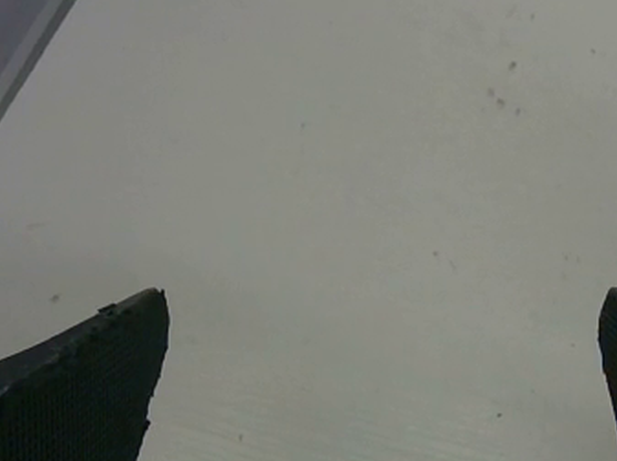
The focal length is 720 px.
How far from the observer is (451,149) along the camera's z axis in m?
0.481

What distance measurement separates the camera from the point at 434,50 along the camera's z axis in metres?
0.519

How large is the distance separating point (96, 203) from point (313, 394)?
0.577ft

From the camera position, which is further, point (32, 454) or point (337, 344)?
point (337, 344)

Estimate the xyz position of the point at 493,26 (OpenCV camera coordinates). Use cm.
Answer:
(14.2, -15.7, 53.3)

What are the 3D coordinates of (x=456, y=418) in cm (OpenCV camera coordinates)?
(8.5, 10.7, 40.0)

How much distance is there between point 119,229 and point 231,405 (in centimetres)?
12.7

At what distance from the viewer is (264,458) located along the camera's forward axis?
15.31 inches

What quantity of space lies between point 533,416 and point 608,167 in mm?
191

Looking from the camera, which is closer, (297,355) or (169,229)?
(297,355)

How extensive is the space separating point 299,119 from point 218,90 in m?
0.058

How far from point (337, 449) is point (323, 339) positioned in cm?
6.3

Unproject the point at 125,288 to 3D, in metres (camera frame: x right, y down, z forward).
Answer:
(-0.103, 0.033, 0.429)

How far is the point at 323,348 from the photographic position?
41.7cm

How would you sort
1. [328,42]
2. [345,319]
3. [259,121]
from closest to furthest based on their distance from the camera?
[345,319] < [259,121] < [328,42]

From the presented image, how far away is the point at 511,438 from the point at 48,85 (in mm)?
366

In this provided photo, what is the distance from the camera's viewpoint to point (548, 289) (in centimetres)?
43.7

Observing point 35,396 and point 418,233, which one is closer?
point 35,396

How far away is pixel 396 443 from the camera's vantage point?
15.49 inches

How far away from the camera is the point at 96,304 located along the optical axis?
42.5 centimetres

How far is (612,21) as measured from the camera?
543 mm

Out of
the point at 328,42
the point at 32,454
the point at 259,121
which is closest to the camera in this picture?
the point at 32,454

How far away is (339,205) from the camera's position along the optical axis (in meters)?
0.458
